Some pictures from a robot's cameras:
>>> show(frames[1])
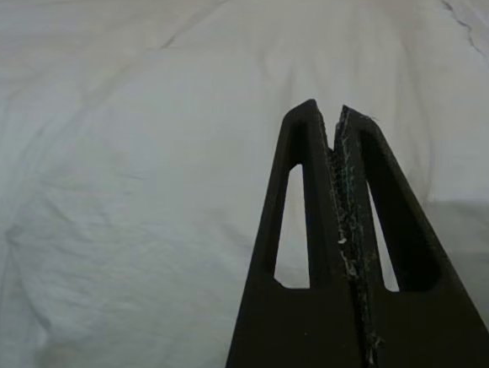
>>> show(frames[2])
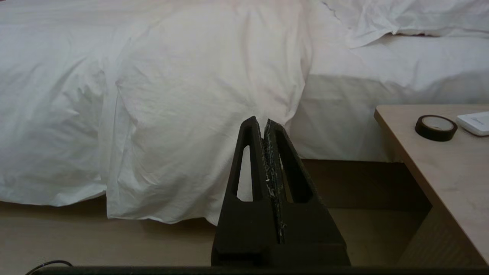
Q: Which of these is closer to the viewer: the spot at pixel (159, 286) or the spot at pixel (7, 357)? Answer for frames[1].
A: The spot at pixel (159, 286).
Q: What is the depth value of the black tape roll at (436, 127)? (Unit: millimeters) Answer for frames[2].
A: 399 millimeters.
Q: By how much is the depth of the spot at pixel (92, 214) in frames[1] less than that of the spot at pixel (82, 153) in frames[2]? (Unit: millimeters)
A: 133 millimeters.
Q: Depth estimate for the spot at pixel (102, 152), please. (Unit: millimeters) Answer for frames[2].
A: 608 millimeters.
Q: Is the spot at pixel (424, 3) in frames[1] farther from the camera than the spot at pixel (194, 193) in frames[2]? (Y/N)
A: Y.
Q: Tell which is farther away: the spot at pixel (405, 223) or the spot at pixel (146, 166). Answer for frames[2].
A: The spot at pixel (405, 223).
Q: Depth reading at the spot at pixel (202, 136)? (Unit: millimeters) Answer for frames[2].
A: 495 millimeters.
